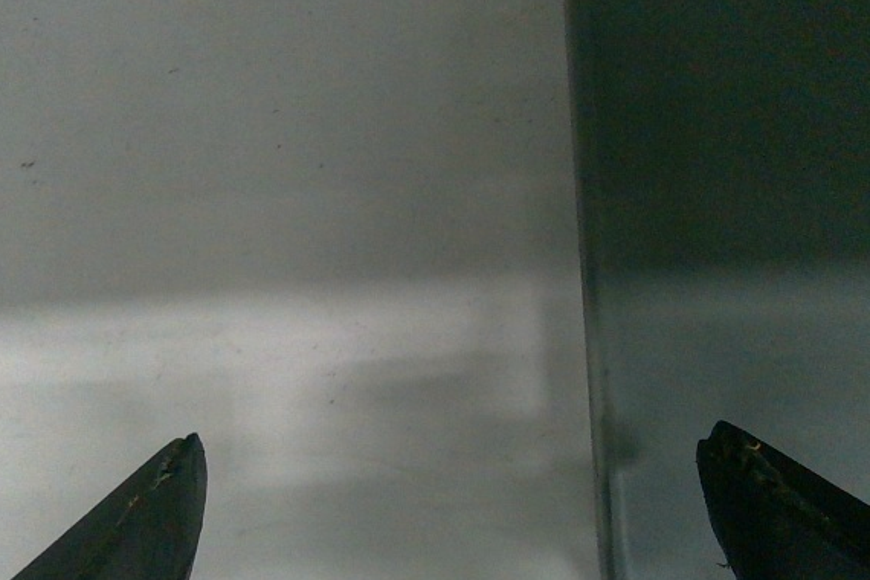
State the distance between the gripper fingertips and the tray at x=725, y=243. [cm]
6.9 cm

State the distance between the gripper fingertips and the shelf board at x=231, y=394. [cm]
4.5 cm

